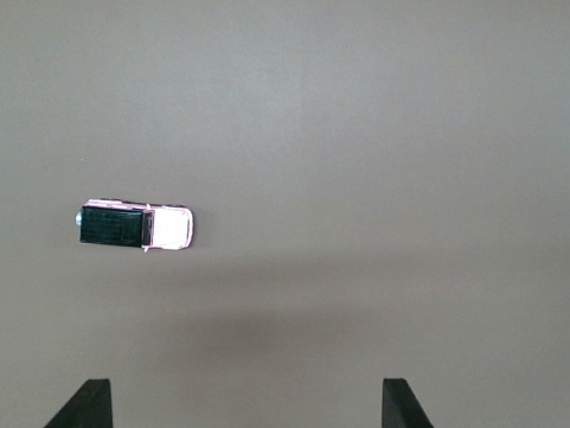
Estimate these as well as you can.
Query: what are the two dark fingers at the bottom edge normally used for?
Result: gripping and picking things up
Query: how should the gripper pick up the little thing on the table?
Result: gently, by its sides
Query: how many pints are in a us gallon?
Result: there are 8 pints in a us gallon.
Query: Report the depth value at the pink jeep toy at (136, 228).
Result: 20.6 inches
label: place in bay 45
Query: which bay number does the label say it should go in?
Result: bay 45
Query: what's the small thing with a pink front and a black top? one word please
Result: car
